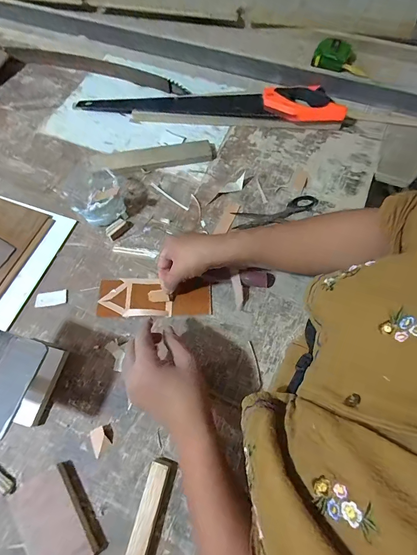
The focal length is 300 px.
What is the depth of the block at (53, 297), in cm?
46.6
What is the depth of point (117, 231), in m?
0.496
